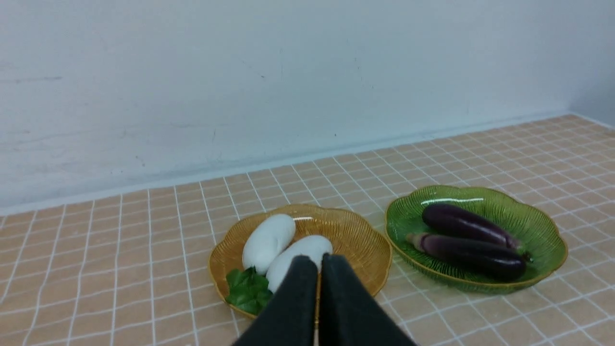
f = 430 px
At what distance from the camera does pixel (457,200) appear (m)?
0.730 metres

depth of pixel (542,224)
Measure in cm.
65.8 centimetres

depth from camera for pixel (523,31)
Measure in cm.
97.3 centimetres

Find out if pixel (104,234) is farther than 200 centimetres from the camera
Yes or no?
No

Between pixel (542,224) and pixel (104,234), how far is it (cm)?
69.1 centimetres

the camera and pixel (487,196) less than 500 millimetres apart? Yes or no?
No

